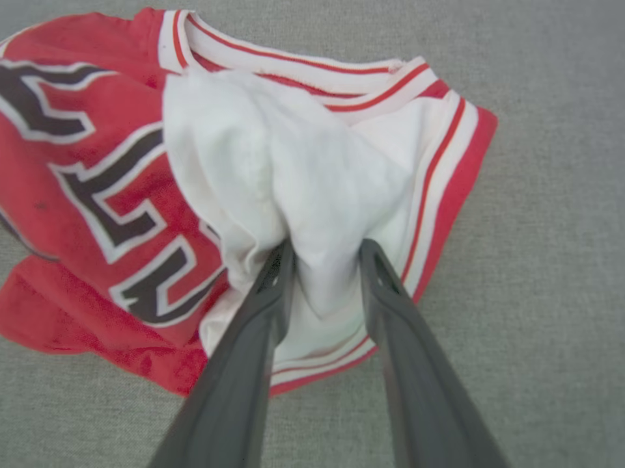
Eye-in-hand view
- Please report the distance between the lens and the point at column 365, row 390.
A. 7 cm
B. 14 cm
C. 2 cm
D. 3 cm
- B
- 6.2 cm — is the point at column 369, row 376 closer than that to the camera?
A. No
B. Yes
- A
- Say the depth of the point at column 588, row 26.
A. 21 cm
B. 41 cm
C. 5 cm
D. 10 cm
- A
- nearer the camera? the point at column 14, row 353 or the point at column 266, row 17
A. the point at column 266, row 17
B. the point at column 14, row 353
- B
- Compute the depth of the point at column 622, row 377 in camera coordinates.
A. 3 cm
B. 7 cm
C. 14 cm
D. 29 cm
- C
